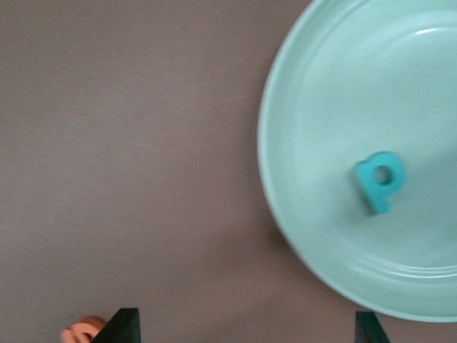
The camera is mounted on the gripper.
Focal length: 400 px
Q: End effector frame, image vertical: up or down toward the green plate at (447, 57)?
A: up
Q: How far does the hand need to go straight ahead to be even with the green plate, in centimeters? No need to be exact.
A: 6 centimeters
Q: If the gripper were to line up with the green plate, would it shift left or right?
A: right
